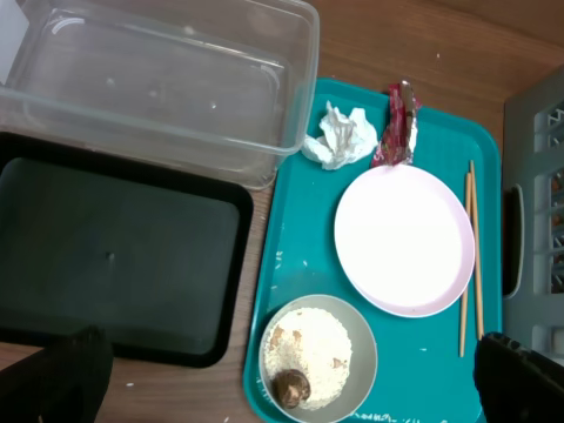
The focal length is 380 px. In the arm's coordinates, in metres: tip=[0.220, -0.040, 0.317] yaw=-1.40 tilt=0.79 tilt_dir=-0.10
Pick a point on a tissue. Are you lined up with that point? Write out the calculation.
Tissue: pixel (347, 142)
Going straight down, the gripper lands at: (211, 332)
Offset right in the picture: about 0.142 m
Offset up in the picture: about 0.217 m
Picture right, in the arm's axes = (cos(yaw), sin(yaw)) = (cos(-1.40), sin(-1.40)) = (0.170, -0.985)
Picture up, in the arm's axes = (-sin(yaw), cos(yaw)) = (0.985, 0.170)
Move = offset right * picture right + offset up * picture up = 0.142 * (0.170, -0.985) + 0.217 * (0.985, 0.170) = (0.238, -0.103) m
New position = tip + move = (0.220, -0.040) + (0.238, -0.103) = (0.458, -0.143) m
Distance to move = sqrt(0.238^2 + (-0.103)^2) = 0.259 m
Lined up (within 0.02 m)? 0.259 >= 0.02, so no
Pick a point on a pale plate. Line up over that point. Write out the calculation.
Pale plate: pixel (404, 234)
Going straight down, the gripper lands at: (211, 332)
Offset right in the picture: about 0.228 m
Offset up in the picture: about 0.118 m
Picture right, in the arm's axes = (cos(yaw), sin(yaw)) = (cos(-1.40), sin(-1.40)) = (0.170, -0.985)
Picture up, in the arm's axes = (-sin(yaw), cos(yaw)) = (0.985, 0.170)
Move = offset right * picture right + offset up * picture up = 0.228 * (0.170, -0.985) + 0.118 * (0.985, 0.170) = (0.155, -0.205) m
New position = tip + move = (0.220, -0.040) + (0.155, -0.205) = (0.375, -0.245) m
Distance to move = sqrt(0.155^2 + (-0.205)^2) = 0.257 m
Lined up before moving (within 0.02 m)? 0.257 >= 0.02, so no
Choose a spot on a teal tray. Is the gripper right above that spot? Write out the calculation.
Teal tray: pixel (423, 391)
Going straight down, the gripper lands at: (211, 332)
Offset right in the picture: about 0.239 m
Offset up in the picture: about -0.064 m
Picture right, in the arm's axes = (cos(yaw), sin(yaw)) = (cos(-1.40), sin(-1.40)) = (0.170, -0.985)
Picture up, in the arm's axes = (-sin(yaw), cos(yaw)) = (0.985, 0.170)
Move = offset right * picture right + offset up * picture up = 0.239 * (0.170, -0.985) + (-0.064) * (0.985, 0.170) = (-0.022, -0.246) m
New position = tip + move = (0.220, -0.040) + (-0.022, -0.246) = (0.198, -0.286) m
Distance to move = sqrt((-0.022)^2 + (-0.246)^2) = 0.247 m
Lined up (within 0.02 m)? 0.247 >= 0.02, so no
